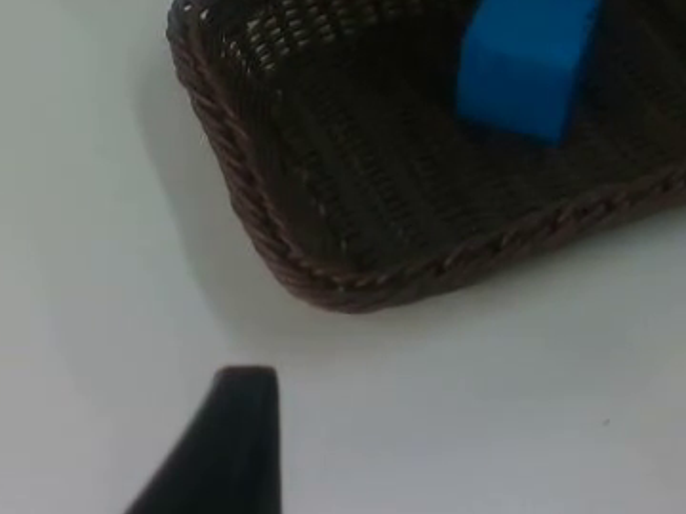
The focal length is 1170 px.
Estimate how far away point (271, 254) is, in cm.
43.8
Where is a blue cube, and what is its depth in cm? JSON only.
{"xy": [530, 27], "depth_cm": 50.5}
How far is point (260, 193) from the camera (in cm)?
45.6
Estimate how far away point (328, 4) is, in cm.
55.8
